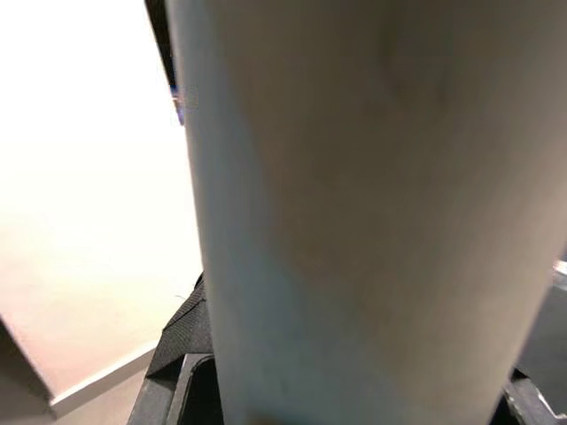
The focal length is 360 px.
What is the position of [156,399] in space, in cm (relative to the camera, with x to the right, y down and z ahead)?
(-2.2, 3.3, 6.1)

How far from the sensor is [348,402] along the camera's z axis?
5.4cm

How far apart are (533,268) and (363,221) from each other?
1.03 inches

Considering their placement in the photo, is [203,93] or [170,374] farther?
[170,374]

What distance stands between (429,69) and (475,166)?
0.46 inches

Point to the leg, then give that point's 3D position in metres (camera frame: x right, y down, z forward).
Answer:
[373, 213], at (0.010, 0.001, 0.041)

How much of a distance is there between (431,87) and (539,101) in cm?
1.2

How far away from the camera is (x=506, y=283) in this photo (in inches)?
1.86

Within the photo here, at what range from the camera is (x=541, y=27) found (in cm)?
3.5

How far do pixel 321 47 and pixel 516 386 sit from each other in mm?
67

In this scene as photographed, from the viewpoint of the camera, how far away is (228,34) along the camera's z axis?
1.51 inches

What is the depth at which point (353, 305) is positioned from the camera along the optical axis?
0.152 feet

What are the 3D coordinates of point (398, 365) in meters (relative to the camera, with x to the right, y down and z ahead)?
(0.016, 0.022, 0.050)

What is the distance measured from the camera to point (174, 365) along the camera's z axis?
66mm

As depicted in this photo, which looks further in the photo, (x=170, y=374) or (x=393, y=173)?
(x=170, y=374)

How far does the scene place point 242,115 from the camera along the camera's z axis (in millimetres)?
41

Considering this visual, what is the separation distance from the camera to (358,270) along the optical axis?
0.145 feet
